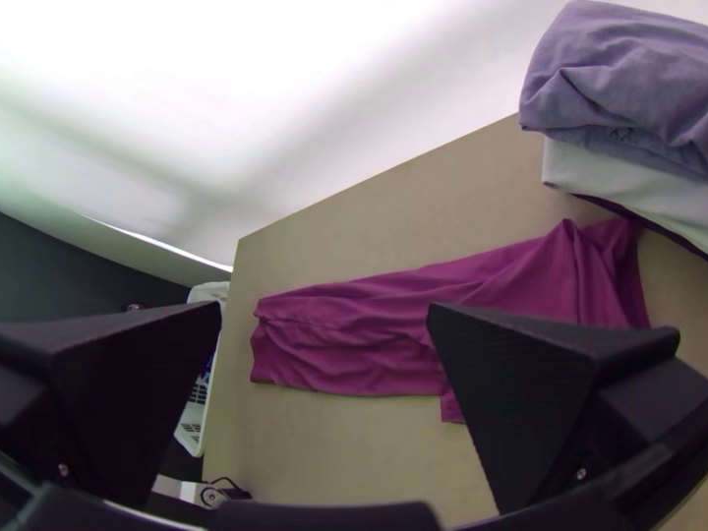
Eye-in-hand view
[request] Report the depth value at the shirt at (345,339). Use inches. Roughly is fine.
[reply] 20 in.
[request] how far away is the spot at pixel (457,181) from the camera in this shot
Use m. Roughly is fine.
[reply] 0.46 m.
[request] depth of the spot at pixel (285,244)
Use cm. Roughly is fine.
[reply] 76 cm.
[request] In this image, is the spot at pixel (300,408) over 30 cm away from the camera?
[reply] Yes.
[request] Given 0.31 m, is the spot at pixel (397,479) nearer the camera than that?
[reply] No.
